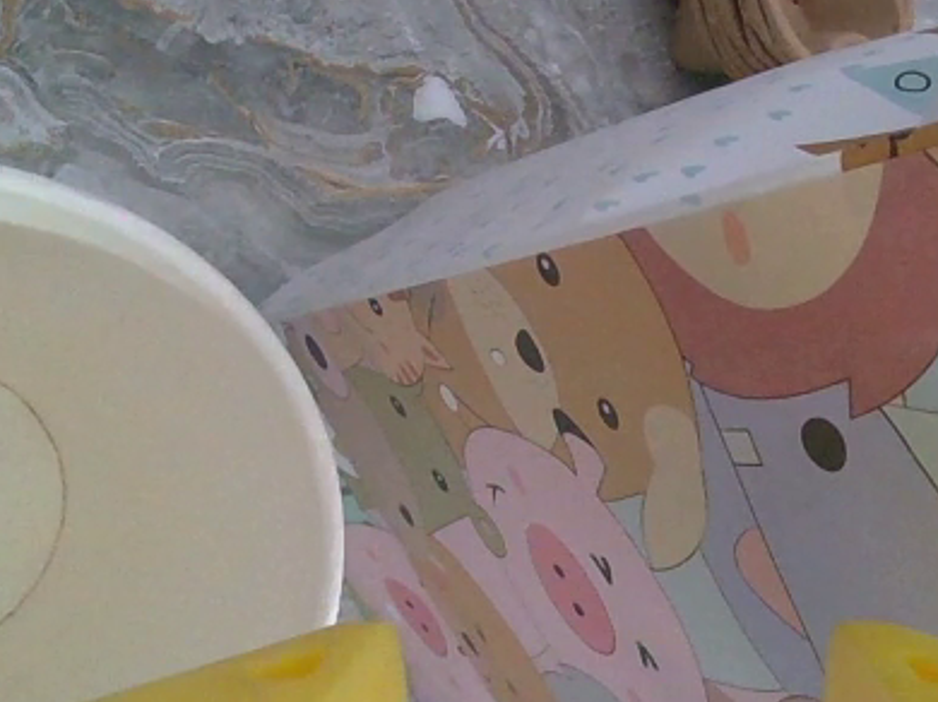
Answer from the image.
Give me the range from the camera to the paper bag at x=778, y=359. Answer in centimetres.
11.8

Give me the range from the camera to the white paper cup. Answer in centimetres.
19.0

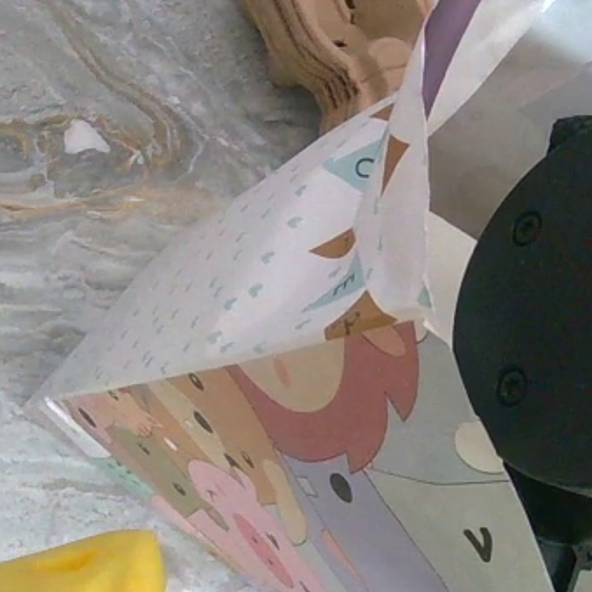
Give me the range from the camera to the bag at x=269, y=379. Answer in centimetres.
15.2

